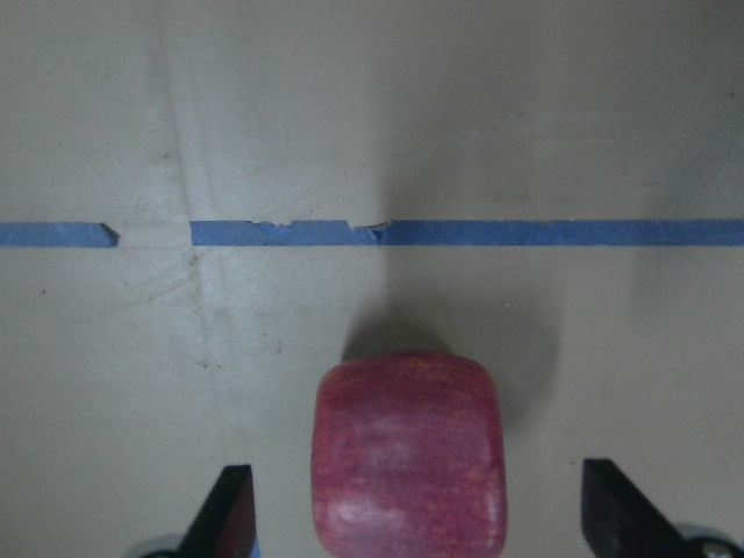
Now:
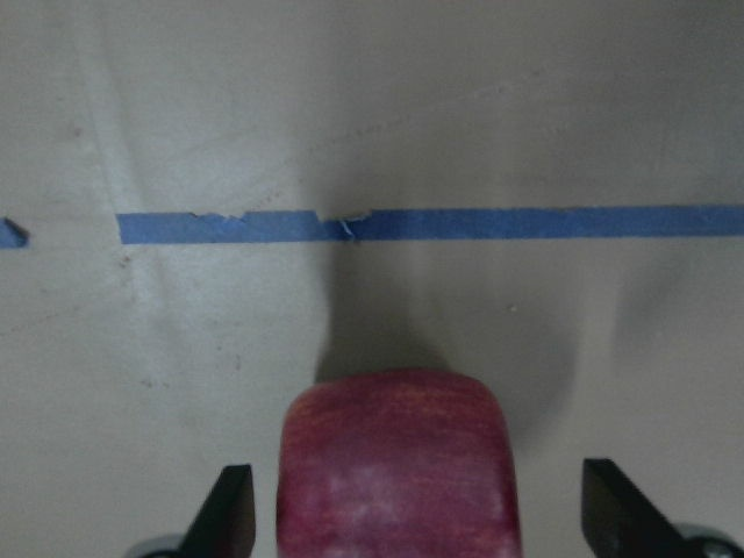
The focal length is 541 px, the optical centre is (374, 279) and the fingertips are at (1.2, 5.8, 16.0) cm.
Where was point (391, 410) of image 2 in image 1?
[404, 375]
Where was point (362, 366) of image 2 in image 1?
[381, 350]
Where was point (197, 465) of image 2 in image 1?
[239, 440]
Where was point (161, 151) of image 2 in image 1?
[229, 172]
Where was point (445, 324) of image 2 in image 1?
[451, 317]
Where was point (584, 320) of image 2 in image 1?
[565, 316]
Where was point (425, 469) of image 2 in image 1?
[429, 418]
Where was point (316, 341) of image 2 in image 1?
[344, 329]
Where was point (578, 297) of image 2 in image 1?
[560, 295]
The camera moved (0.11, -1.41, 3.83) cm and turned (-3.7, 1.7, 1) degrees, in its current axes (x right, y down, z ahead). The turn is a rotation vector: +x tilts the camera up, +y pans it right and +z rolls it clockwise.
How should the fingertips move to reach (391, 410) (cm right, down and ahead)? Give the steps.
Match in image 1: (404, 375)
Lens distortion: small
Without the rotation = (404, 375) rotated by (3.7, -1.7, -1) degrees = (389, 339)
Disparity in y = 339 − 410 = -71 px
Pixels from centre = 339 − 279 = 60 px
Depth = (focal length × move down − pixels from centre × move ahead) / disparity = (541 × (-1.41) − 60 × 3.83) / (-71) = (-762.81 − 229.8) / (-71) = -992.61 / (-71) = 14.0 cm
Right of the camera = (x − centre x) × depth / focal length = (391 − 374) × 14.0 / 541 = 0.4 cm
Down from the camera = (y − centre y) × depth / focal length = (410 − 279) × 14.0 / 541 = 3.4 cm
From the fingertips = (right, down, depth) − fingertips = (0.4, 3.4, 14.0) − (1.2, 5.8, 16.0) = (-0.8, -2.4, -2.0) cm
If I closed now, would that point be between the fingertips? no
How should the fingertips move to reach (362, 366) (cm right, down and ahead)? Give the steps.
Match in image 1: (381, 350)
Lens distortion: small
Without the rotation = (381, 350) rotated by (3.7, -1.7, -1) degrees = (366, 315)
Disparity in y = 315 − 366 = -51 px
Pixels from centre = 315 − 279 = 36 px
Depth = (focal length × move down − pixels from centre × move ahead) / disparity = (541 × (-1.41) − 36 × 3.83) / (-51) = (-762.81 − 137.88) / (-51) = -900.69 / (-51) = 17.7 cm
Right of the camera = (x − centre x) × depth / focal length = (362 − 374) × 17.7 / 541 = -0.4 cm
Down from the camera = (y − centre y) × depth / focal length = (366 − 279) × 17.7 / 541 = 2.8 cm
From the fingertips = (right, down, depth) − fingertips = (-0.4, 2.8, 17.7) − (1.2, 5.8, 16.0) = (-1.6, -3.0, 1.7) cm
If I closed now, would that point be between the fingertips? no
